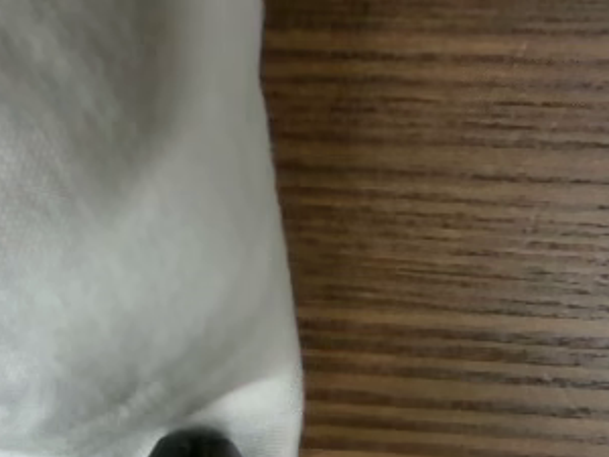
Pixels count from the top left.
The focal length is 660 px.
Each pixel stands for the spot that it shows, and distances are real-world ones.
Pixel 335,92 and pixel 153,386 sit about 0.04 metres from each other.
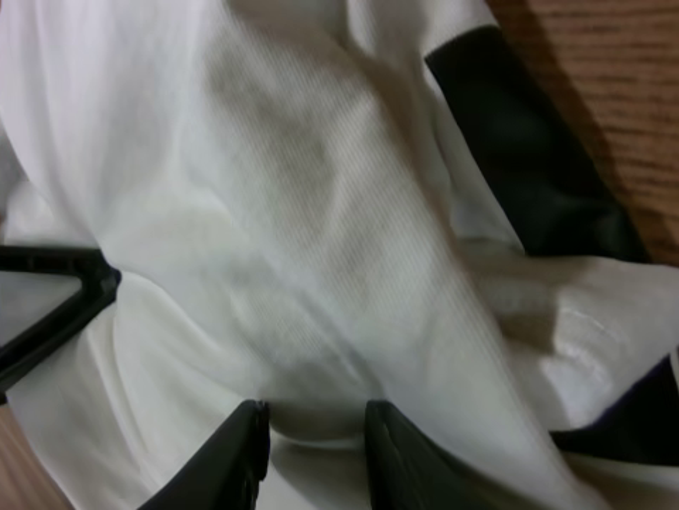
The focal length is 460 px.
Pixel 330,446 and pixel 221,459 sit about 0.05 metres from each other.
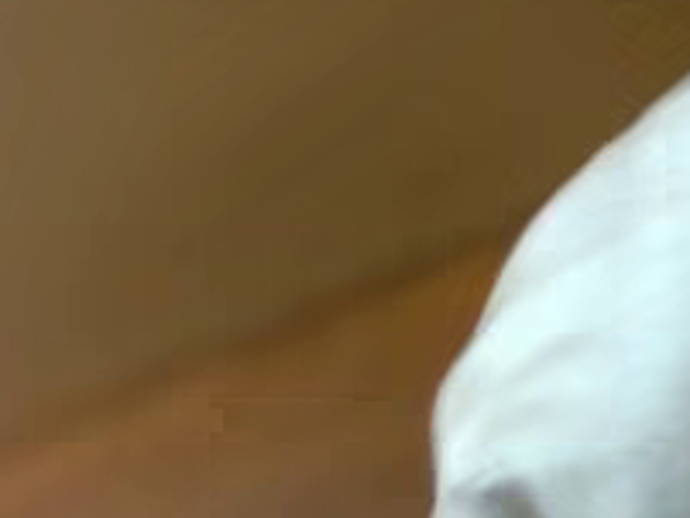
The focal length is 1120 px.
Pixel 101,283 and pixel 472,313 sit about 0.12 metres from each other.
